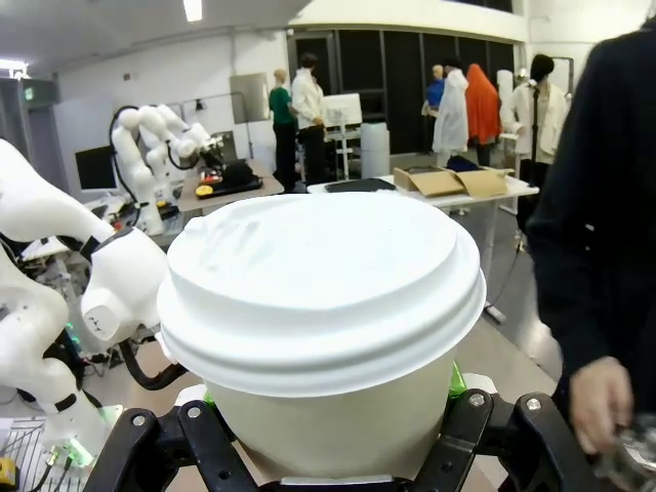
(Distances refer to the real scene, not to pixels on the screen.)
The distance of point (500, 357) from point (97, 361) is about 2.59 metres.
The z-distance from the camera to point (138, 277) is 0.44 metres.
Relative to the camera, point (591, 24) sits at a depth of 4.26 metres.
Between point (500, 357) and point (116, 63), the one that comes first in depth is point (500, 357).
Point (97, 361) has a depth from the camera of 2.19 metres.
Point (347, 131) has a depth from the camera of 5.29 metres.
